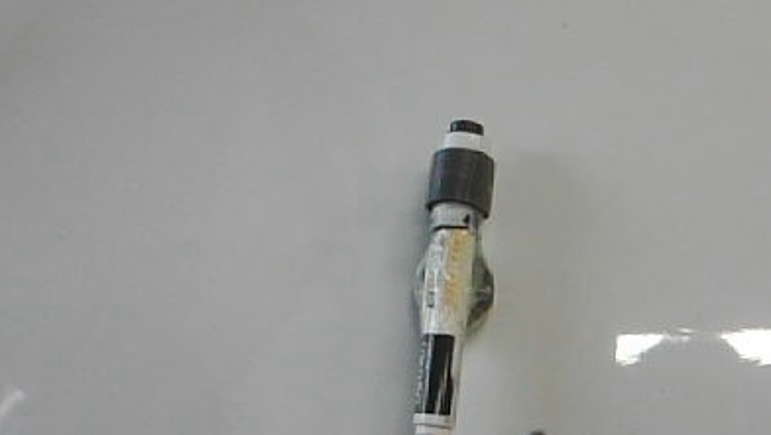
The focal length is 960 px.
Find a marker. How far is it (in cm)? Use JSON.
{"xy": [457, 280], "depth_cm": 34.2}
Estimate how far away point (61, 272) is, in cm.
37.4
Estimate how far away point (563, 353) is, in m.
0.36
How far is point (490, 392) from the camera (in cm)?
36.0
